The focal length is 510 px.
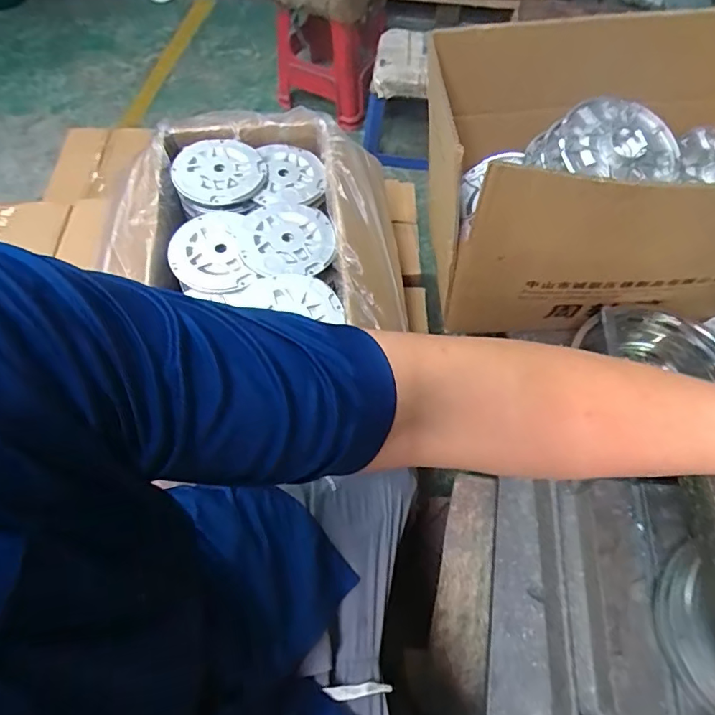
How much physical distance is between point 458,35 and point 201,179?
408mm

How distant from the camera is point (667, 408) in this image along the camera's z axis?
0.282 meters

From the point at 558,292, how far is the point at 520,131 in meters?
0.261

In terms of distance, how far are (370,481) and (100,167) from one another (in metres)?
1.208

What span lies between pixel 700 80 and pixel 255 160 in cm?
63.3

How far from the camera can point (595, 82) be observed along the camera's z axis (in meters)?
0.670

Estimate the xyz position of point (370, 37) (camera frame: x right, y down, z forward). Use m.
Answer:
(0.045, -1.058, 1.635)

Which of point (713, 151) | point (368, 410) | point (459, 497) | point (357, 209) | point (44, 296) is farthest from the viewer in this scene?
point (459, 497)

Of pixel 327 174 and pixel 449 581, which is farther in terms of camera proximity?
pixel 449 581

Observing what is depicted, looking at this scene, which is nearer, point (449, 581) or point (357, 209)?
point (357, 209)

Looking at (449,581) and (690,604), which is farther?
(449,581)

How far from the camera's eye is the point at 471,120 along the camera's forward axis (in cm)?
71.5

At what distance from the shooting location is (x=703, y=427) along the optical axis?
0.284m

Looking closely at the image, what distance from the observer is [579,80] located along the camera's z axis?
2.184 feet

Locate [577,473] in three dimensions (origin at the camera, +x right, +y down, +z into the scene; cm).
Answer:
(13.2, 6.9, 30.2)

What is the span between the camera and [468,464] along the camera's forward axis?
0.302 meters

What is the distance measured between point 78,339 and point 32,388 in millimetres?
25

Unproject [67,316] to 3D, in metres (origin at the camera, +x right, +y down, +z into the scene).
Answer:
(-0.118, -0.017, 0.208)

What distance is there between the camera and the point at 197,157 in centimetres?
77.0

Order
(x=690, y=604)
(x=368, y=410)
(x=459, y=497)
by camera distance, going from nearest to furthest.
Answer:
1. (x=368, y=410)
2. (x=690, y=604)
3. (x=459, y=497)

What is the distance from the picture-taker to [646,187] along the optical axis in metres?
0.487

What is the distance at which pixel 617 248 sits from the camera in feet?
1.957

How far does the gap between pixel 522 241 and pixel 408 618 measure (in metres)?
0.909
